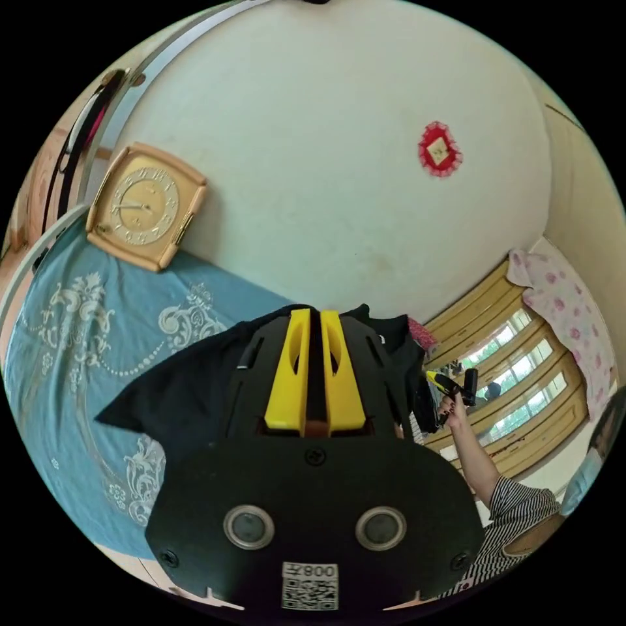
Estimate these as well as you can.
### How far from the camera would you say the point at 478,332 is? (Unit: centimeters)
~148.4 cm

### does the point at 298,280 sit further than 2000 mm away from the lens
no

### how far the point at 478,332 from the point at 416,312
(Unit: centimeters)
~76.1 cm

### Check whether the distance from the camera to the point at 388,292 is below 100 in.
yes

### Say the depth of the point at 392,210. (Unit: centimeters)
~83.3 cm

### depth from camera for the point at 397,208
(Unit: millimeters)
~827 mm

